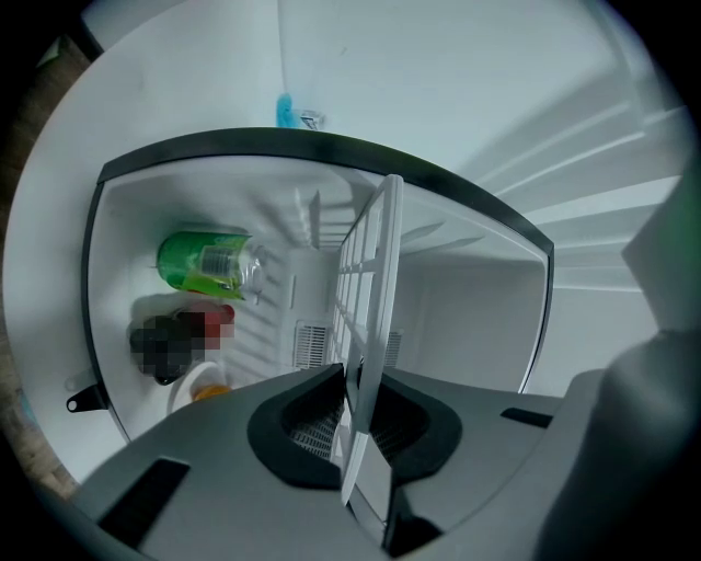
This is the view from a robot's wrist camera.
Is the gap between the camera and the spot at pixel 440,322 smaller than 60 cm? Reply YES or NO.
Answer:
YES
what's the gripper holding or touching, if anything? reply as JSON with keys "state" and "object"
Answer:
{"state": "holding", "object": "white slotted divider"}
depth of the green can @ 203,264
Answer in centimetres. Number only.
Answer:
11.3
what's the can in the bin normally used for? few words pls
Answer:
holding a drink
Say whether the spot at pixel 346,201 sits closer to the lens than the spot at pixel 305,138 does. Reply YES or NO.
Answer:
NO
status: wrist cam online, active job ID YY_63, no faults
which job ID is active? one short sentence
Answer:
The active job ID is YY_63.
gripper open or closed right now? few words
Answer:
closed on the divider
